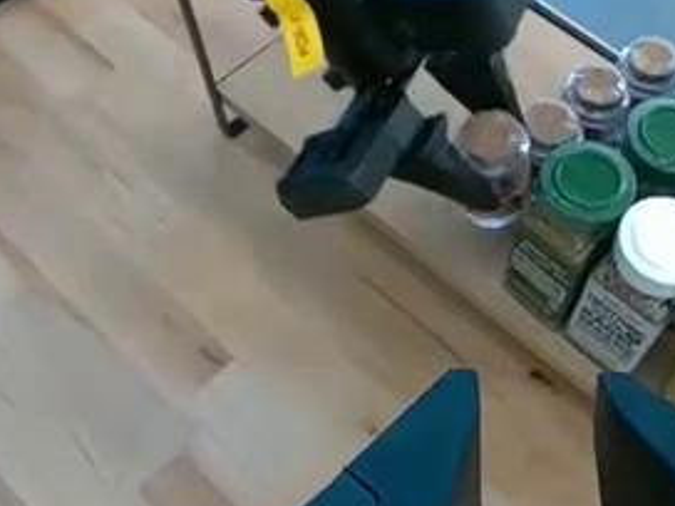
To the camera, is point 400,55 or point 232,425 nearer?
point 400,55

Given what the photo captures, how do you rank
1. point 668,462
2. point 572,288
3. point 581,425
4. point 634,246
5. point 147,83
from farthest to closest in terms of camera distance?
1. point 147,83
2. point 581,425
3. point 572,288
4. point 634,246
5. point 668,462

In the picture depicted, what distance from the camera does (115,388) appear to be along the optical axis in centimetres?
48.4

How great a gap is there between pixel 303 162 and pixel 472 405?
270 millimetres

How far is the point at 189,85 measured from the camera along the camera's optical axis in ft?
1.957

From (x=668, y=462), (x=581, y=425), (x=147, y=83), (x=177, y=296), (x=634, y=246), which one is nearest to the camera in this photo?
(x=668, y=462)

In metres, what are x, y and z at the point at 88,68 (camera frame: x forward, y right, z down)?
(0.611, -0.174, -0.132)

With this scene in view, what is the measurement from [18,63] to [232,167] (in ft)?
0.608

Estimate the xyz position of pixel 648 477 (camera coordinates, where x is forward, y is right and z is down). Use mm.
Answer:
(77, 32, 23)

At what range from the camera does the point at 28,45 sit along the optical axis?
626 millimetres

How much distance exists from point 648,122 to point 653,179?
28 mm

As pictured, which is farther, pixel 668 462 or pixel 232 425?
pixel 232 425

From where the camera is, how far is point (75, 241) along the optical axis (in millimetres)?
537

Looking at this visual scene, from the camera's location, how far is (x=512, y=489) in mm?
436

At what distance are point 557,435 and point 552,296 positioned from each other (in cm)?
9.9

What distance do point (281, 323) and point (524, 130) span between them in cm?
19.2

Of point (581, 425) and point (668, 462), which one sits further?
point (581, 425)

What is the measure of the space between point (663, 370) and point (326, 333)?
0.199 metres

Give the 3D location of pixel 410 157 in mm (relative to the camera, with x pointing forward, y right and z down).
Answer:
(369, 35, -44)

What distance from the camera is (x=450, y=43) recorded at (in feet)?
1.134

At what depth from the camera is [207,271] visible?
0.518 m

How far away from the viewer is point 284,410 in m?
0.468

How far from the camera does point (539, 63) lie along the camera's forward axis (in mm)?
516
